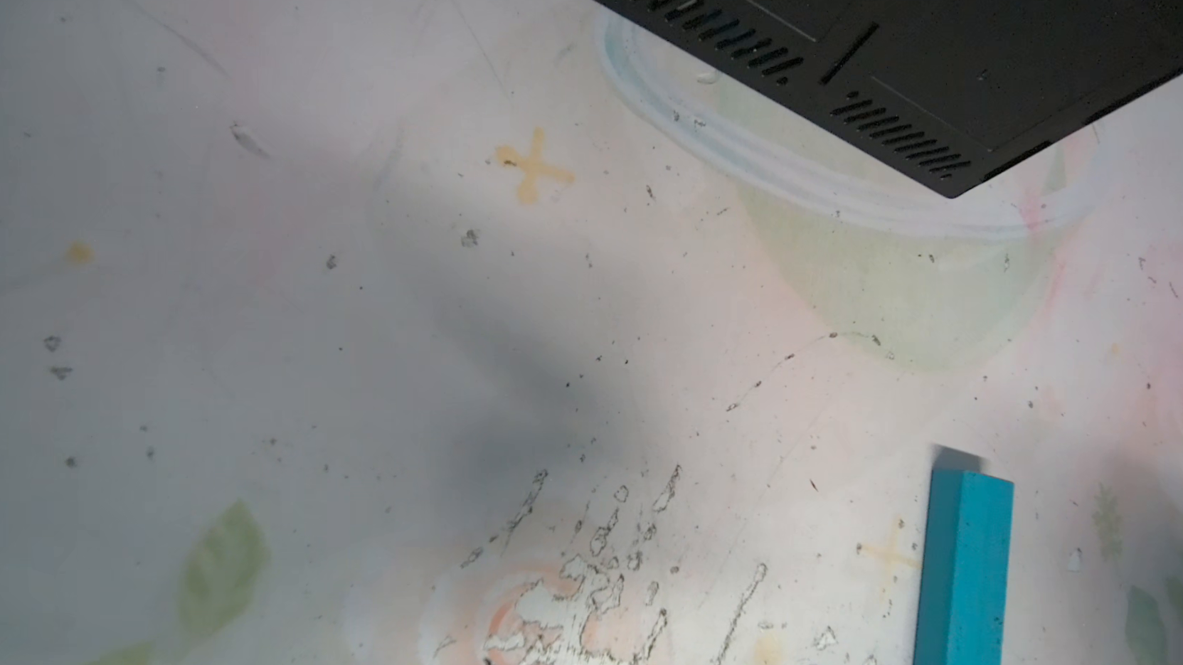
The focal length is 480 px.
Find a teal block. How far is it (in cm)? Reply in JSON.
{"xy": [960, 620], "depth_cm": 17.8}
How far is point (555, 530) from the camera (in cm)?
14.7
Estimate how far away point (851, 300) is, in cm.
18.9
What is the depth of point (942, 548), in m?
0.18
